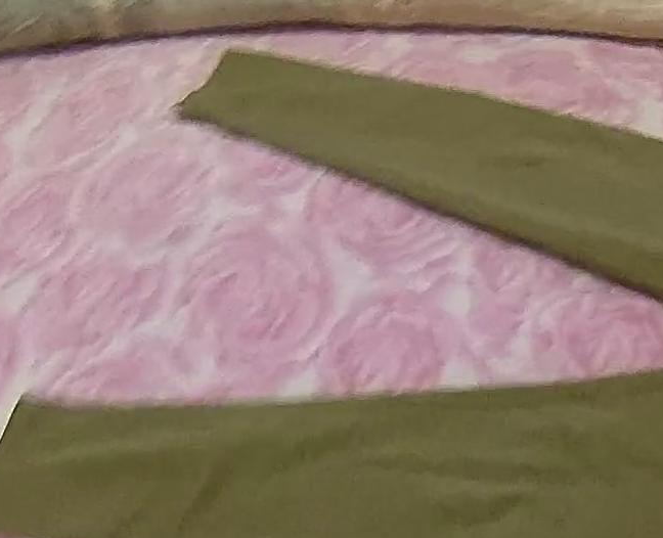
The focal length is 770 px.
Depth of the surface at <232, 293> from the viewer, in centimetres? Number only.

57.2

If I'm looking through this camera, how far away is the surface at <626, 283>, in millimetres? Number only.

532

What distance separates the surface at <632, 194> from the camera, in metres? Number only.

0.580

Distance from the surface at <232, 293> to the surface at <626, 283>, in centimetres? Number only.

29.3

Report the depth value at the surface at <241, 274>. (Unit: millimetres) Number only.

582

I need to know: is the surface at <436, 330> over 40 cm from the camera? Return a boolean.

True

